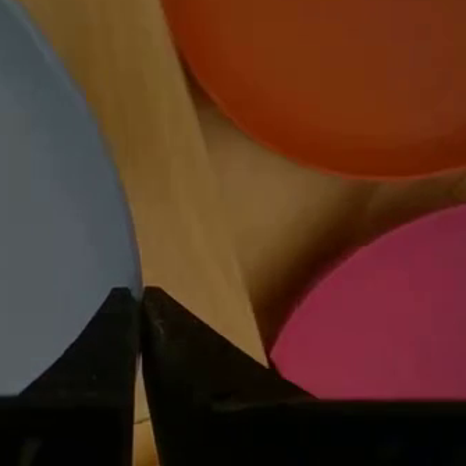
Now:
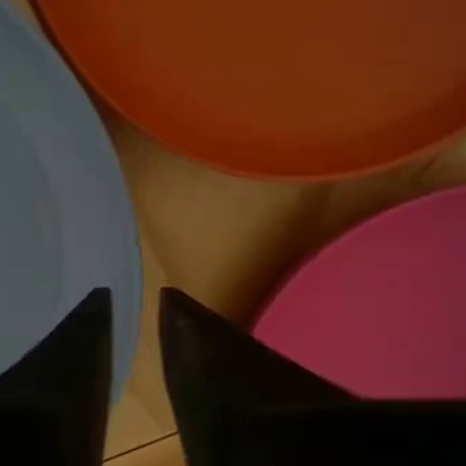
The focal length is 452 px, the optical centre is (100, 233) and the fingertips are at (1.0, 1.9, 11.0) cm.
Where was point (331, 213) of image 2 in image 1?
[373, 211]
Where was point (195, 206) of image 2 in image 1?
[253, 193]
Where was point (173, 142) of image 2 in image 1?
[252, 128]
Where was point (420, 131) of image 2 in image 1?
[462, 148]
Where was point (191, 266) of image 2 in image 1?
[239, 252]
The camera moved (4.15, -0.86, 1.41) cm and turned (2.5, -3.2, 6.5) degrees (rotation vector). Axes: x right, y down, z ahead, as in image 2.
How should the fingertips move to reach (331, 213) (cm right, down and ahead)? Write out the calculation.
In image 1: (373, 211)
Lens distortion: small
Corrected for the turn = (373, 211) rotated by (-2.5, 3.2, -6.5) degrees = (405, 197)
Disparity in x = 405 - 331 = 74 px
Pixels from centre = 405 - 100 = 305 px
Depth = (focal length * move right - pixels from centre * move ahead) / disparity = (452 * 4.15 - 305 * 1.41) / 74 = (1875.8 - 430.05) / 74 = 1445.75 / 74 = 19.5 cm
Right of the camera = (x - centre x) * depth / focal length = (331 - 100) * 19.5 / 452 = 10.0 cm
Down from the camera = (y - centre y) * depth / focal length = (213 - 233) * 19.5 / 452 = -0.9 cm
Offset = (right, down, depth) - fingertips = (10.0, -0.9, 19.5) - (1.0, 1.9, 11.0) = (9.0, -2.8, 8.5) cm
Would closing now pinch that exact spot? no
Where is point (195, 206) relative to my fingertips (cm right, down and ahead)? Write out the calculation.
In image 1: (253, 193)
Lens distortion: small
Corrected for the turn = (253, 193) rotated by (-2.5, 3.2, -6.5) degrees = (276, 193)
Disparity in x = 276 - 195 = 81 px
Pixels from centre = 276 - 100 = 176 px
Depth = (focal length * move right - pixels from centre * move ahead) / disparity = (452 * 4.15 - 176 * 1.41) / 81 = (1875.8 - 248.16) / 81 = 1627.64 / 81 = 20.1 cm
Right of the camera = (x - centre x) * depth / focal length = (195 - 100) * 20.1 / 452 = 4.2 cm
Down from the camera = (y - centre y) * depth / focal length = (206 - 233) * 20.1 / 452 = -1.2 cm
Offset = (right, down, depth) - fingertips = (4.2, -1.2, 20.1) - (1.0, 1.9, 11.0) = (3.2, -3.1, 9.1) cm
Would closing now pinch that exact spot? no
